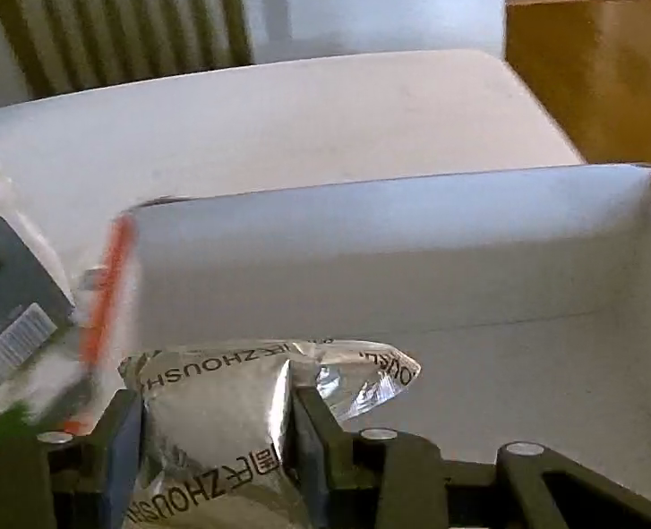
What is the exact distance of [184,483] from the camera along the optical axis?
0.418 ft

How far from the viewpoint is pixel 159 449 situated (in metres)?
0.13

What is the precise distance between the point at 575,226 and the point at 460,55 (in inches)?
12.89

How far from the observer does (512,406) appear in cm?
34.5

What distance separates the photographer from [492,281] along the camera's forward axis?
359 mm

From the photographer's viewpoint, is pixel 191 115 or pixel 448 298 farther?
pixel 191 115

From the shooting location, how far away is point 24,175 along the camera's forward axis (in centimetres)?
54.2

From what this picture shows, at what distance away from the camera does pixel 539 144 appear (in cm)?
50.8

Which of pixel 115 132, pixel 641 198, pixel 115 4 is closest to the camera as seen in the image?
pixel 641 198

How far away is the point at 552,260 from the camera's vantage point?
0.35 meters

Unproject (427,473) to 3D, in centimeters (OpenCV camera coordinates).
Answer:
(1.4, 2.8, 8.6)

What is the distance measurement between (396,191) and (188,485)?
8.59 inches

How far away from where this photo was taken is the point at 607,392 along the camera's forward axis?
0.34 meters

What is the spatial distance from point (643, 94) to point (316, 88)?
1.67m

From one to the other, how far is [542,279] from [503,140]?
18.8 centimetres

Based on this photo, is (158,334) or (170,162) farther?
(170,162)

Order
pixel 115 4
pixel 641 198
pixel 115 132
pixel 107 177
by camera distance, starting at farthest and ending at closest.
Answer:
pixel 115 4
pixel 115 132
pixel 107 177
pixel 641 198

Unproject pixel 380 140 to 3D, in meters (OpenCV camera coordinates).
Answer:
(0.044, -0.097, 0.527)

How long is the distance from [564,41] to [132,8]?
1.57m

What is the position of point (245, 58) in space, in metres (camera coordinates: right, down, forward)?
(-0.141, -0.380, 1.193)

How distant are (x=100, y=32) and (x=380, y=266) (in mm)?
1019

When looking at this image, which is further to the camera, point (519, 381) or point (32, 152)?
point (32, 152)

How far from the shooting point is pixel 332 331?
380 mm
